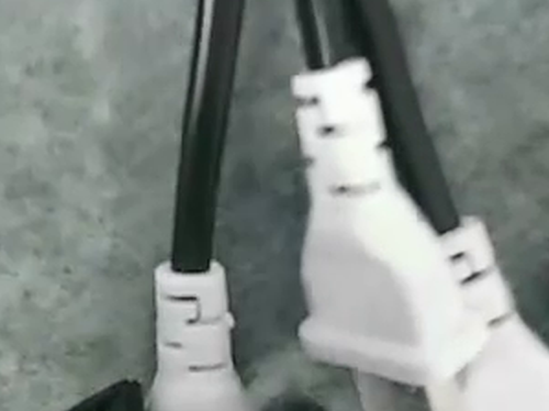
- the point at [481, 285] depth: 11.1 centimeters
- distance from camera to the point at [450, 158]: 12.0 centimeters
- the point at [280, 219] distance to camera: 12.0 centimeters
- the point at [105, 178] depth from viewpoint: 11.6 centimeters
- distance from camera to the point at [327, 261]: 10.9 centimeters
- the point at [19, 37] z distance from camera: 11.0 centimeters
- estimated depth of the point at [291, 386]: 12.8 centimeters
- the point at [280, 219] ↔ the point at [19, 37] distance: 4.3 centimeters
